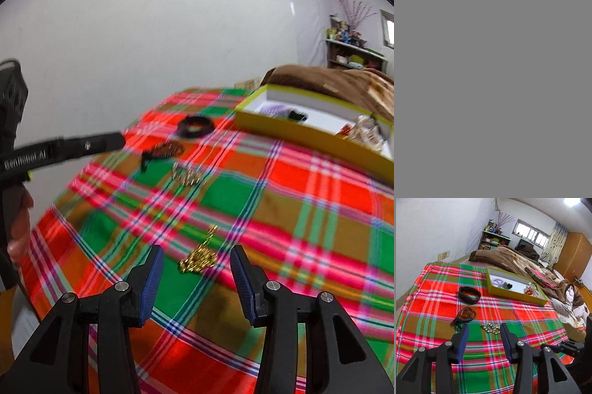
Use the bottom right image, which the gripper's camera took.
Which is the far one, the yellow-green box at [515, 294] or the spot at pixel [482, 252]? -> The spot at pixel [482, 252]
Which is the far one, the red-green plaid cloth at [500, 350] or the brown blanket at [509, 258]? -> The brown blanket
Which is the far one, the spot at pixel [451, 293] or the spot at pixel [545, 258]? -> The spot at pixel [545, 258]
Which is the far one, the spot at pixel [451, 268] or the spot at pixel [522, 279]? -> The spot at pixel [522, 279]
